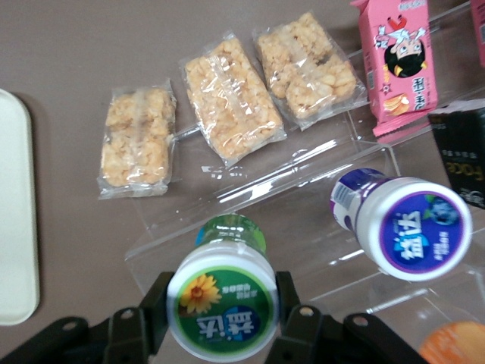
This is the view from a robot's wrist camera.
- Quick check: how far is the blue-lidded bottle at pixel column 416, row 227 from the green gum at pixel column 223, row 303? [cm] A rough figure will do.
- Estimated: 11 centimeters.
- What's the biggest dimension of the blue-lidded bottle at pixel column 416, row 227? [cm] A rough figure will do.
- Around 9 centimeters long.
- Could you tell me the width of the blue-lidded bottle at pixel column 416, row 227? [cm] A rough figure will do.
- It's about 5 centimeters across.
